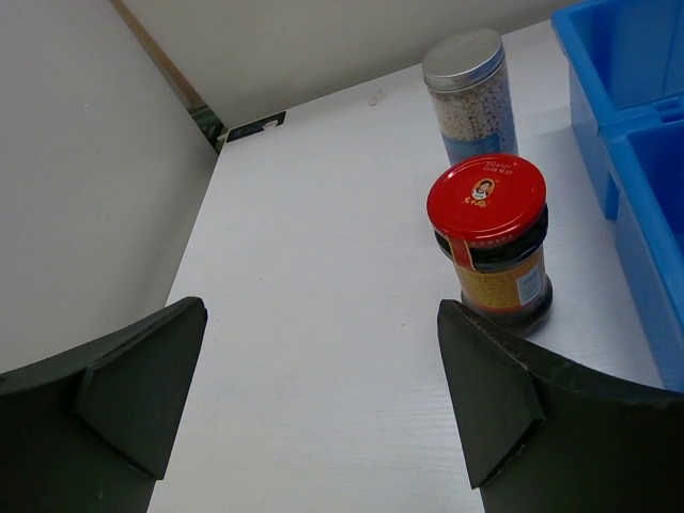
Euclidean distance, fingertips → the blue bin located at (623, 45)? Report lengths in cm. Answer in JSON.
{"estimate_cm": 37.7}
